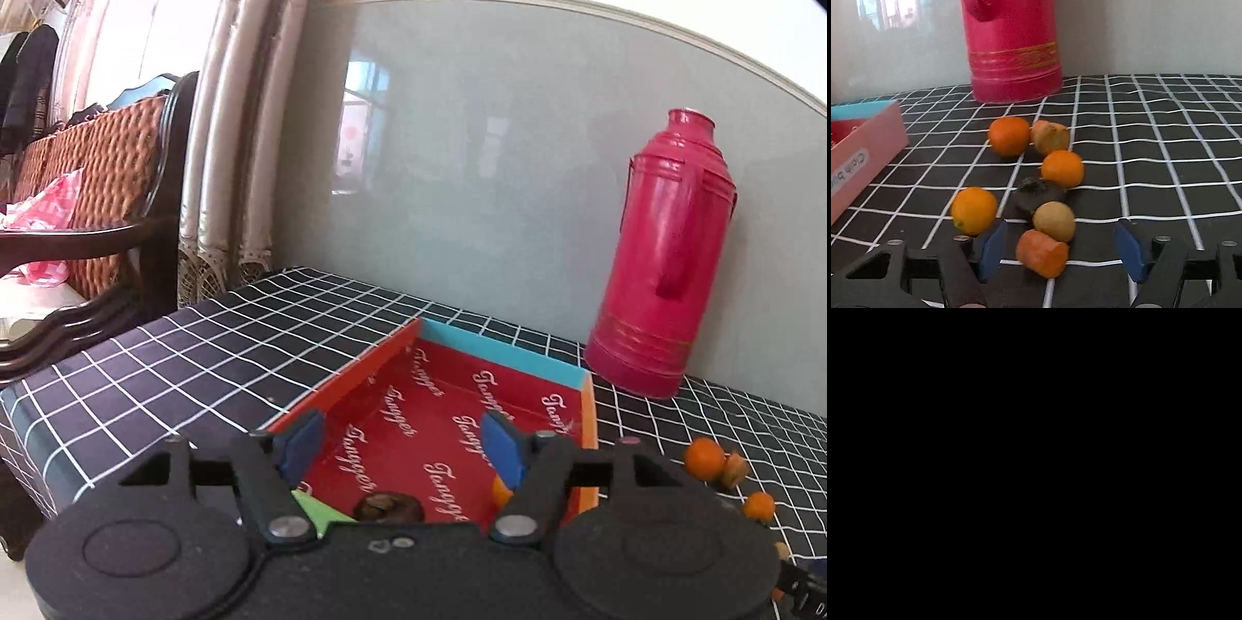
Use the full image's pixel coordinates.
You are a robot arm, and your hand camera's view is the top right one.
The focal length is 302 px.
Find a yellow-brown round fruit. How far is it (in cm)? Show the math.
Position in the image: (1054, 220)
Edge pixels: (1036, 209), (1075, 229)
Apparent size = √((1075 − 1036)² + (229 − 209)²) = 44 px
True size ≈ 2.6 cm
Distance from the camera = focal length × true size ÷ apparent size = 302 × 2.6 ÷ 44 = 17.8 cm
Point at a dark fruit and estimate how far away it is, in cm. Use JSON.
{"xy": [1039, 192], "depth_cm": 20.1}
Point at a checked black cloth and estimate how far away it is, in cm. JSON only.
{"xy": [1222, 156], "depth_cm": 25.9}
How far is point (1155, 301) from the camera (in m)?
0.060
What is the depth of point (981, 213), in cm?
18.8
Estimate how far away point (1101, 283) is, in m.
0.156
